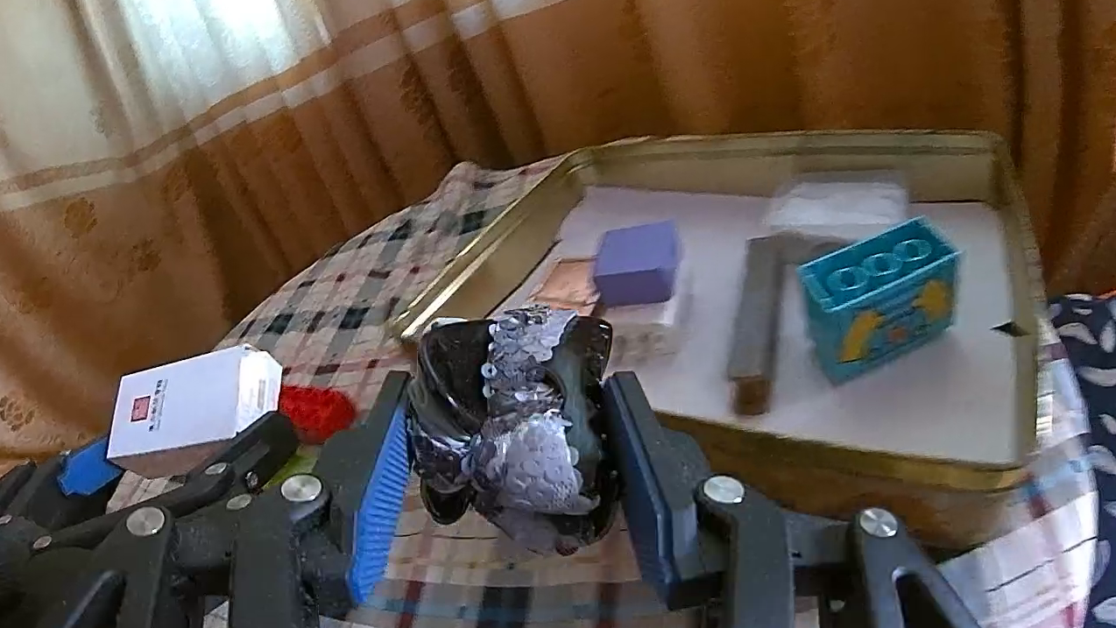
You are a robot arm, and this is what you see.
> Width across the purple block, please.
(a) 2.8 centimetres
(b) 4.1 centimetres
(b) 4.1 centimetres
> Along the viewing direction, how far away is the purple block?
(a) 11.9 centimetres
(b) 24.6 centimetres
(b) 24.6 centimetres
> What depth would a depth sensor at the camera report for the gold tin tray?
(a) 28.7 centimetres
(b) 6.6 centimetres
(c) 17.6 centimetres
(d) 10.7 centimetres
(d) 10.7 centimetres
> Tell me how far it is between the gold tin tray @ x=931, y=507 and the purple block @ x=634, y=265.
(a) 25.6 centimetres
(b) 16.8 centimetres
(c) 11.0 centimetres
(b) 16.8 centimetres
